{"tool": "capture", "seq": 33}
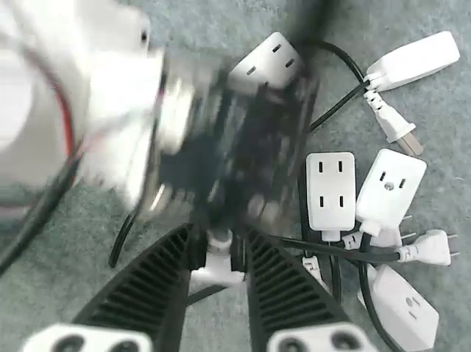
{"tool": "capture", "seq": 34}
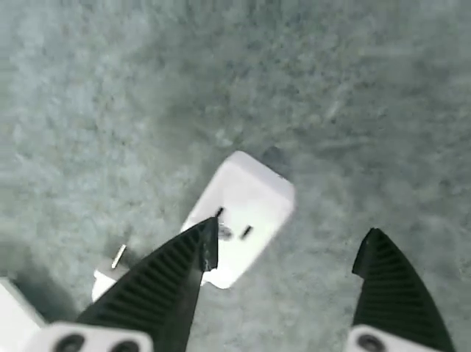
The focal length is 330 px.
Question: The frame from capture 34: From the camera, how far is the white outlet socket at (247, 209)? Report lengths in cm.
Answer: 12.9cm

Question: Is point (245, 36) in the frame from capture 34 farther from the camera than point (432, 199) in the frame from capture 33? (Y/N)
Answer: N

